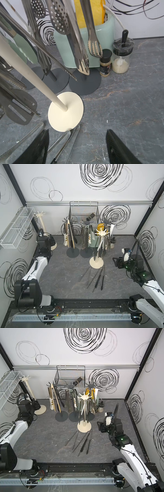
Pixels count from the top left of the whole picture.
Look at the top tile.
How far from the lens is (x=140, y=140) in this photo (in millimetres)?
254

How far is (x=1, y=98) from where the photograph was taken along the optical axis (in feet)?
0.38

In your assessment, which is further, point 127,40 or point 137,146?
point 127,40

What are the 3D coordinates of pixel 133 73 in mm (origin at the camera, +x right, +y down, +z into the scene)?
(198, -31, 365)

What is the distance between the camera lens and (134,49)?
0.43 metres

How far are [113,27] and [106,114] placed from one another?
10.42 inches

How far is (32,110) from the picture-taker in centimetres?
15.9

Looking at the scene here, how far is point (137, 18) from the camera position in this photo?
1.393ft

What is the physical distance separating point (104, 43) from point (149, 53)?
0.22 meters

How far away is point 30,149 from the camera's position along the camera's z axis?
65 millimetres

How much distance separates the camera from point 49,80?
1.443 feet

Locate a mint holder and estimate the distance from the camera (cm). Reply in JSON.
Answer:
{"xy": [105, 35], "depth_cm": 29.7}

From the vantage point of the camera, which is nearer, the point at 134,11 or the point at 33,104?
the point at 33,104

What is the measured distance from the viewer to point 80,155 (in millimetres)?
262

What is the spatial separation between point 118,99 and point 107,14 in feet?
0.90

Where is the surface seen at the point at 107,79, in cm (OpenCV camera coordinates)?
(10.0, -1.0, 37.6)

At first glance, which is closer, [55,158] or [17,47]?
[17,47]

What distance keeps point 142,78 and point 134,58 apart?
96 mm
